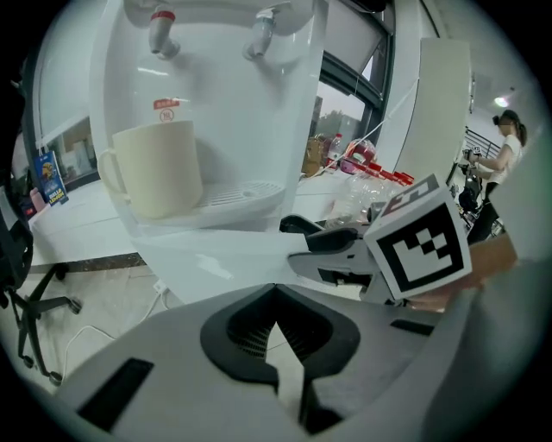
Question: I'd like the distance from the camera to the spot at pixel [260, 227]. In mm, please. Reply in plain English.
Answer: Roughly 311 mm.

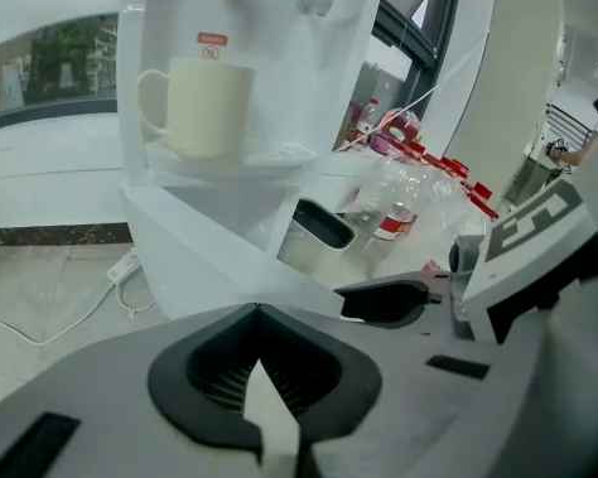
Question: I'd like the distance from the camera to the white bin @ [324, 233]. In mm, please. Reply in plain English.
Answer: Roughly 702 mm.

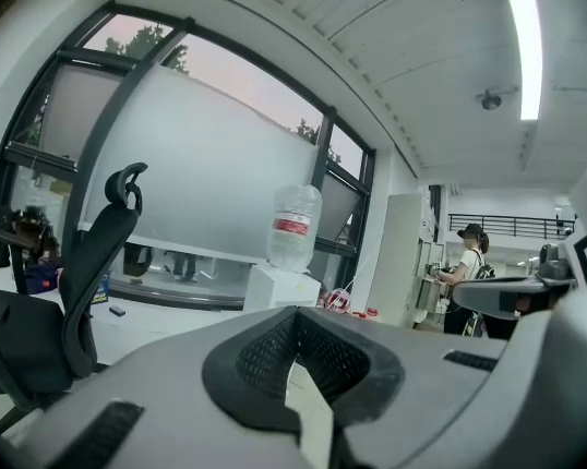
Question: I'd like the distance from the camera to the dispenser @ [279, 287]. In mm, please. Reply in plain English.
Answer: Roughly 724 mm.

